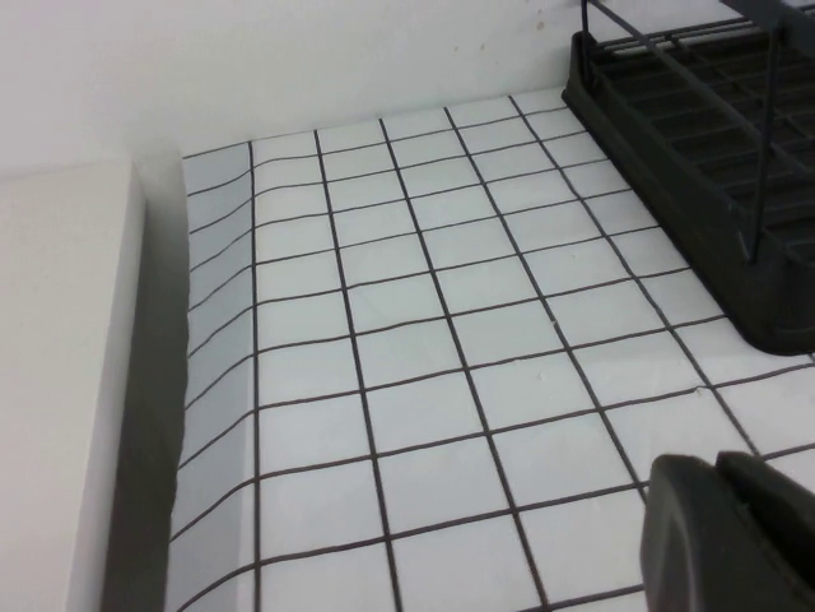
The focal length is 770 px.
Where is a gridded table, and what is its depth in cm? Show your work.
Pixel: (420, 333)
Edge pixels: (190, 351), (755, 351)
Apparent size = 755 - 190 = 565 px
Physical size ≈ 25.3 cm
Distance = focal length · physical size / apparent size = 770 · 25.3 / 565 = 34.5 cm
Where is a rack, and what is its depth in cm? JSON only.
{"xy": [713, 165], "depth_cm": 42.4}
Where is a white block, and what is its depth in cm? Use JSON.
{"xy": [57, 384], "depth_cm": 34.9}
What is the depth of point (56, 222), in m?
0.46
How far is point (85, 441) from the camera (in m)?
0.32
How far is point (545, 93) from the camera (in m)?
0.55
